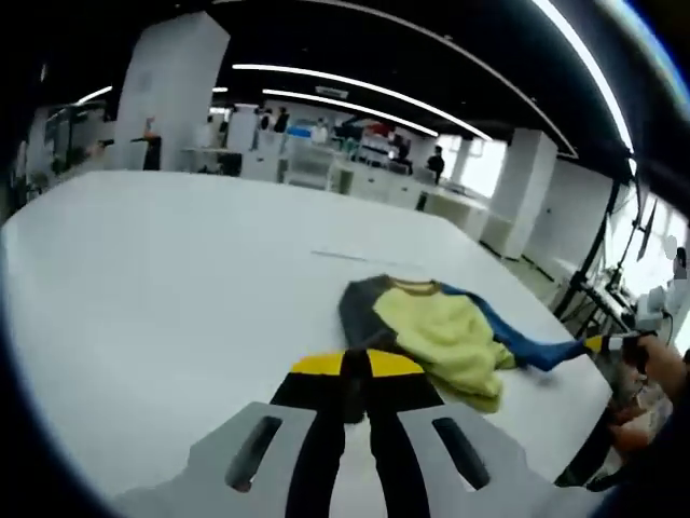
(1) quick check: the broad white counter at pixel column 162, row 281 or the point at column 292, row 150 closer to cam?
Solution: the broad white counter at pixel column 162, row 281
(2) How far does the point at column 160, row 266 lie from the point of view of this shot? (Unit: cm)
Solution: 31.7 centimeters
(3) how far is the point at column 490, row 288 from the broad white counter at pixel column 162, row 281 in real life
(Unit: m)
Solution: 0.767 meters
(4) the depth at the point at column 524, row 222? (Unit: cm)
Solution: 329.9 centimeters
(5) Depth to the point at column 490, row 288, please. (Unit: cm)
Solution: 56.3 centimeters
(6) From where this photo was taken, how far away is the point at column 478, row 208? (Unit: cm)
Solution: 272.8 centimeters
